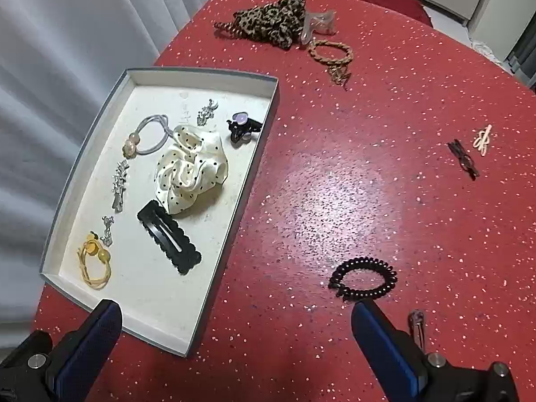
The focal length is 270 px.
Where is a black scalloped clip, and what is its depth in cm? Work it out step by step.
Position in the image: (169, 237)
Endpoints: (158, 245), (180, 227)
Apparent size = √((180 − 158)² + (245 − 227)²) = 28 px
True size ≈ 2.9 cm
Depth = focal length × true size ÷ apparent size = 270 × 2.9 ÷ 28 = 28.0 cm
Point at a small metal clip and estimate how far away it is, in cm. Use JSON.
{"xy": [418, 326], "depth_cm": 21.9}
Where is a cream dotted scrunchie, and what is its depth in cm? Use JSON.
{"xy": [192, 175], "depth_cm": 22.0}
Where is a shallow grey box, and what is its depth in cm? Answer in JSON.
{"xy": [243, 188], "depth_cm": 24.3}
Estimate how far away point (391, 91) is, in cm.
27.1
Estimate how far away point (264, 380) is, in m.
0.236
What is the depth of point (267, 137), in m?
0.281
